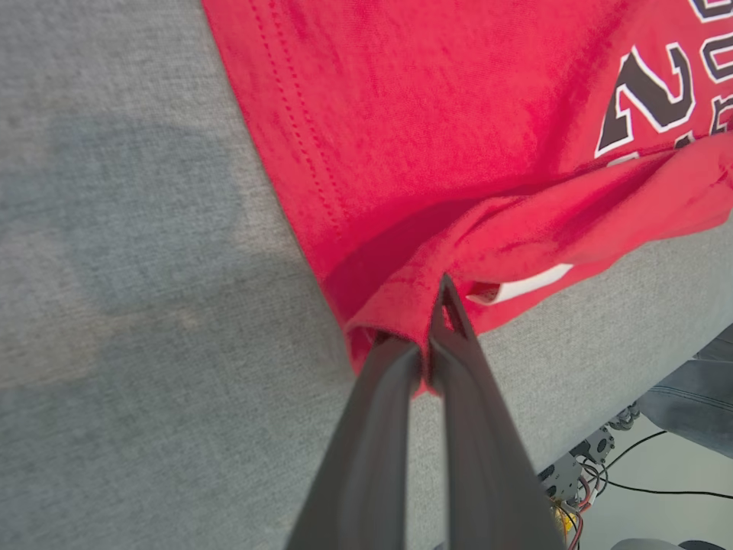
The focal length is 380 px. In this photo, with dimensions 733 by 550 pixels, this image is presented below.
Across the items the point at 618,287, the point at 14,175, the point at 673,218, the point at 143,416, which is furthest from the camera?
the point at 618,287

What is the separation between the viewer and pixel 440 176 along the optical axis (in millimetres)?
135

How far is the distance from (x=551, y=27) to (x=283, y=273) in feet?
0.47

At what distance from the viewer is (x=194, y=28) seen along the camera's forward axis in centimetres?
10.0

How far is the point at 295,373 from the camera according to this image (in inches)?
5.28

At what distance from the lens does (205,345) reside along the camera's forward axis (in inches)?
4.73

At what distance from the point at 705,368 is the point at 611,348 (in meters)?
0.71

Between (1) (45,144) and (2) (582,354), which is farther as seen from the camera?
(2) (582,354)

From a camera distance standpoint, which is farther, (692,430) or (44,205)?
(692,430)

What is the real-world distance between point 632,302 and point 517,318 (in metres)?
0.10

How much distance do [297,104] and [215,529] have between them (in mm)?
148

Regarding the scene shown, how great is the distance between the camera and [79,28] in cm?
9.1

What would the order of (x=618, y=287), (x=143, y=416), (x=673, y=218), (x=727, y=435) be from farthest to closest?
(x=727, y=435), (x=618, y=287), (x=673, y=218), (x=143, y=416)

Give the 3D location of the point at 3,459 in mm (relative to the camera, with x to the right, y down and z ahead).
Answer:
(-98, 50, 108)

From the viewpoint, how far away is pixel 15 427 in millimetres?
107

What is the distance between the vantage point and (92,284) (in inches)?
4.15

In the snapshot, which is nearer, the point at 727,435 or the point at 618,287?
the point at 618,287

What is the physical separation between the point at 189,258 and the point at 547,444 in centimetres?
22.6

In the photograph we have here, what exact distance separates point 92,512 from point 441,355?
120 millimetres

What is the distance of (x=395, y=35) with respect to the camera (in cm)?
11.8

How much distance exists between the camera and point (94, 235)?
0.10 metres

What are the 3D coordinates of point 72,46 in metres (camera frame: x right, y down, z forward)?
(-0.070, -0.054, 0.092)

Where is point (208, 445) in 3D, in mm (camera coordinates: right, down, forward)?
(-51, 56, 129)
